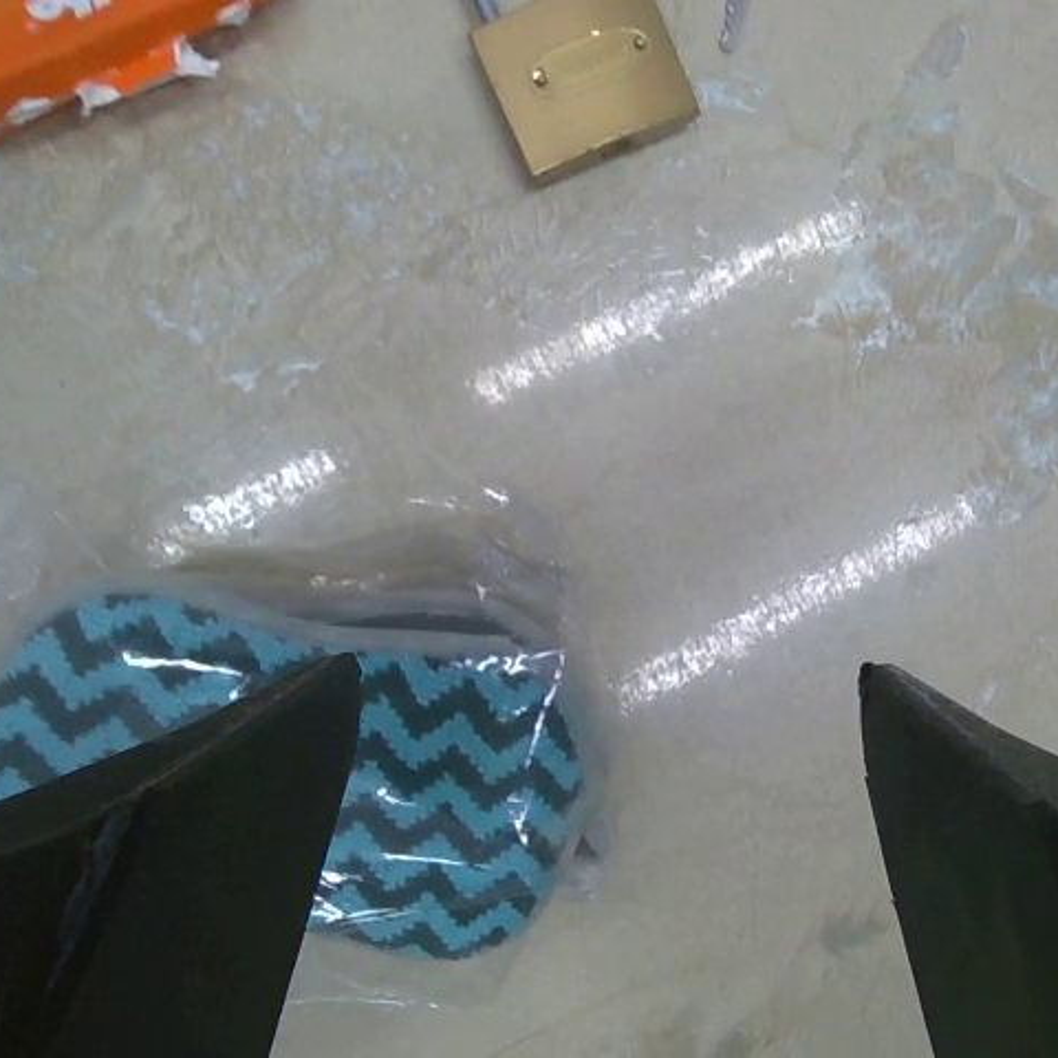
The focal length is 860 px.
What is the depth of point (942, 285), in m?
0.29
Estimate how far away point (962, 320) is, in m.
0.30
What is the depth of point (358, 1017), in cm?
27.2
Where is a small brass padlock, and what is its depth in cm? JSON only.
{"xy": [587, 78], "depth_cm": 25.1}
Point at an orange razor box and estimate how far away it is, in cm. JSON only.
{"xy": [14, 60], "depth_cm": 21.6}
